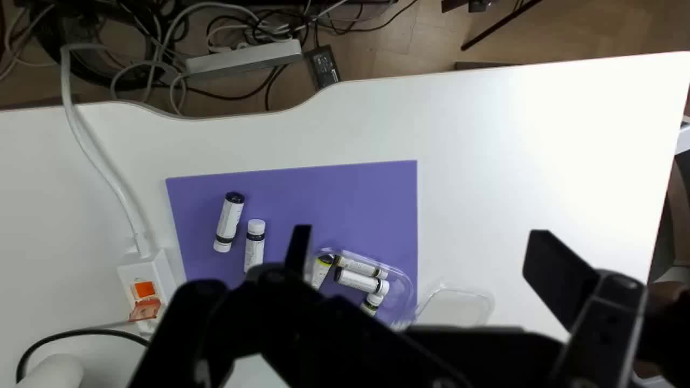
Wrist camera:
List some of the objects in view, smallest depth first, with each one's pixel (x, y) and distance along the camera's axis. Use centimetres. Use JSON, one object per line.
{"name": "white vial", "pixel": [233, 206], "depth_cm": 49.4}
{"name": "white power strip", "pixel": [155, 269], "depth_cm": 50.0}
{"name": "white vial", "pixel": [255, 235], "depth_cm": 51.3}
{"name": "purple mat", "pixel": [369, 209], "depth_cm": 54.4}
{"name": "white vial", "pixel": [342, 276], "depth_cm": 54.6}
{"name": "clear plastic container", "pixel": [350, 275], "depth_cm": 54.7}
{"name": "white vial", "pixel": [364, 269], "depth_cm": 54.8}
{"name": "black cable", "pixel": [20, 371], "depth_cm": 56.7}
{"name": "white cable", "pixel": [23, 39], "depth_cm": 125.0}
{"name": "white power strip", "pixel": [269, 55], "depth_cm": 126.2}

